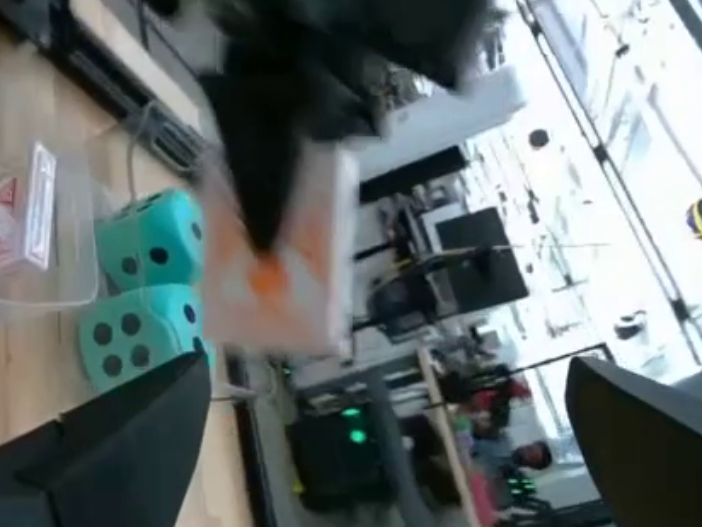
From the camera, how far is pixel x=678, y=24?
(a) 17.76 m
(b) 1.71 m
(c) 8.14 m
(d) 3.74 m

(d)

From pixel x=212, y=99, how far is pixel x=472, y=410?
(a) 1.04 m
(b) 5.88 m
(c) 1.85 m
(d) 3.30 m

(d)

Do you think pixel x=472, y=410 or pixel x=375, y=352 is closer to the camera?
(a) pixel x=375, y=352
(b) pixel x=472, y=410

(b)

